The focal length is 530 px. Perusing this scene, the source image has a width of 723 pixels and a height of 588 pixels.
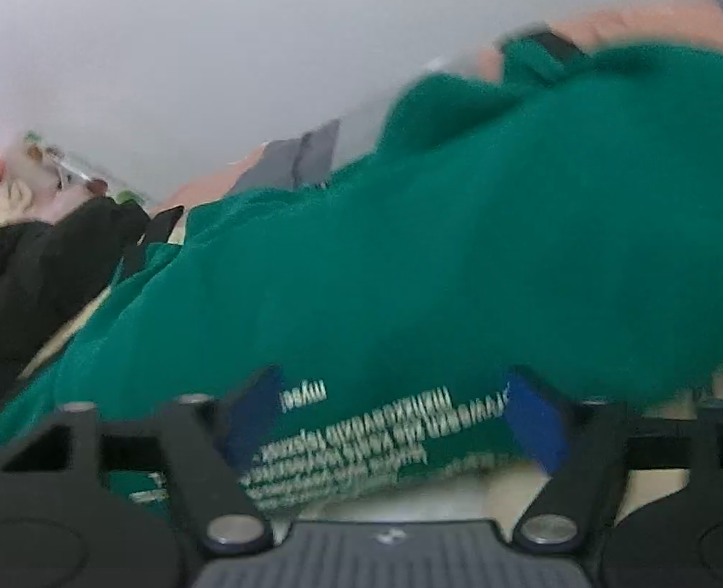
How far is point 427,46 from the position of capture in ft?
4.675

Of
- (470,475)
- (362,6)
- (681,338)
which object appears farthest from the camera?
(362,6)

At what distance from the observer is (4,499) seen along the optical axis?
0.187 ft

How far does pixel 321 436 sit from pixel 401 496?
4.5 centimetres

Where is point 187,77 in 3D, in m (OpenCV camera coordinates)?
(-0.552, -0.664, 1.519)

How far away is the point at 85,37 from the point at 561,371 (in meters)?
1.792

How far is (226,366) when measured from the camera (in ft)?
0.739

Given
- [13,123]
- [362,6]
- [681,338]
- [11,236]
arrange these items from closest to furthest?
[681,338] < [11,236] < [362,6] < [13,123]

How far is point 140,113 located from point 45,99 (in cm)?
39.6

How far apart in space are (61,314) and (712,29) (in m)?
0.723

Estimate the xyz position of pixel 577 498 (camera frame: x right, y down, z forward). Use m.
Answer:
(0.028, 0.028, 0.064)

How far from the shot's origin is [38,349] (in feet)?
1.804

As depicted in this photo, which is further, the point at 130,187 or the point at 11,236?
the point at 130,187

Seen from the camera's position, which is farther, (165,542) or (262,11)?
(262,11)

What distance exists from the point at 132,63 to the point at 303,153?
4.213 feet

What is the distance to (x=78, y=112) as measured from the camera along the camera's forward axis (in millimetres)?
1603

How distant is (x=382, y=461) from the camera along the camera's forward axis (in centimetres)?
20.2

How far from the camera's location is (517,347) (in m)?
0.185

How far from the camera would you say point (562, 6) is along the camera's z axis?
129.9 centimetres

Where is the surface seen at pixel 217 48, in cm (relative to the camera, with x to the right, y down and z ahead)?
(-44.4, -72.8, 145.6)

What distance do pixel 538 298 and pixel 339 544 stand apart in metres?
0.146

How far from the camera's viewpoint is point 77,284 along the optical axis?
58.1 centimetres

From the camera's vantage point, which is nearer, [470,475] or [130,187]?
[470,475]
